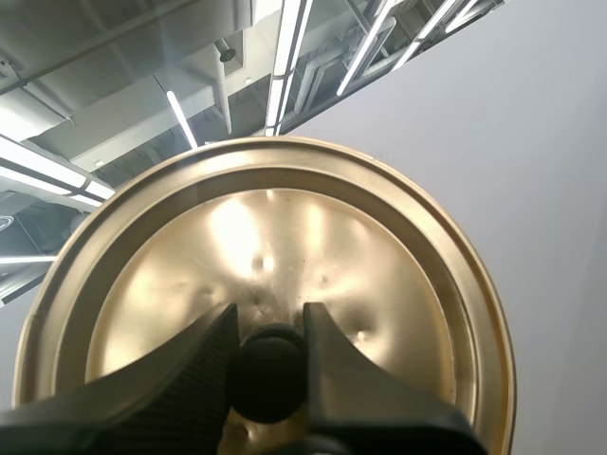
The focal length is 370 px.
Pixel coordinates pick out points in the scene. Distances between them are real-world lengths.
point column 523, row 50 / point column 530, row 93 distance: 5.5 centimeters
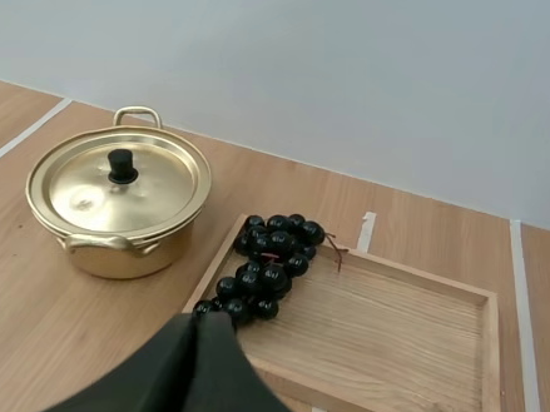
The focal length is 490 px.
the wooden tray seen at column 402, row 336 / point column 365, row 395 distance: 7.1 centimeters
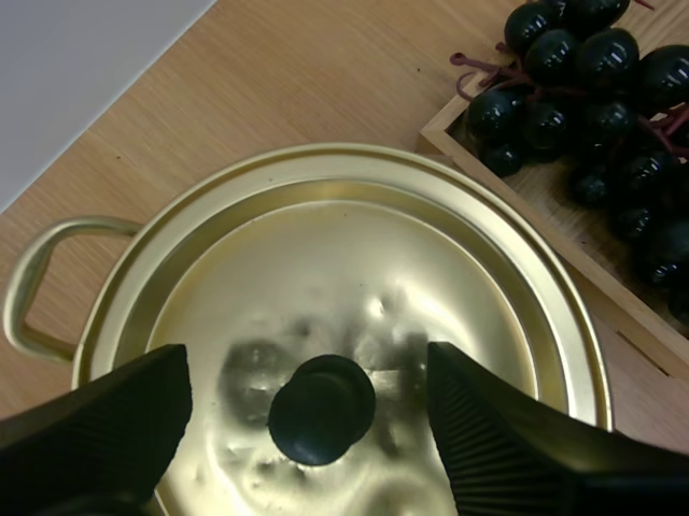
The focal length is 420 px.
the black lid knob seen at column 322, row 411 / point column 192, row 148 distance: 17.8 centimeters
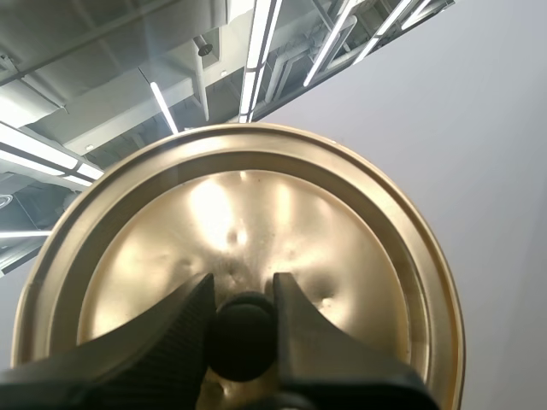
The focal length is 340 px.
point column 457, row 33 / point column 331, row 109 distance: 19.4 centimeters
